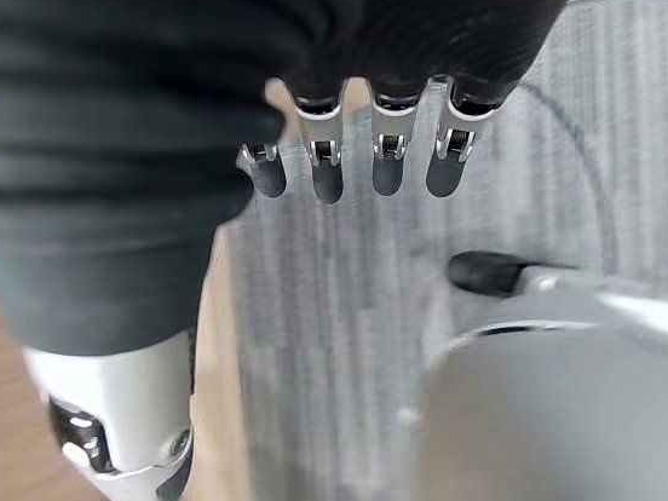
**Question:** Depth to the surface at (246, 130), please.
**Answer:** About 6.5 centimeters

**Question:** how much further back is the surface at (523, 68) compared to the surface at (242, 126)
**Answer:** About 2.8 centimeters

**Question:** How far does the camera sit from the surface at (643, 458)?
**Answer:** About 9.3 centimeters

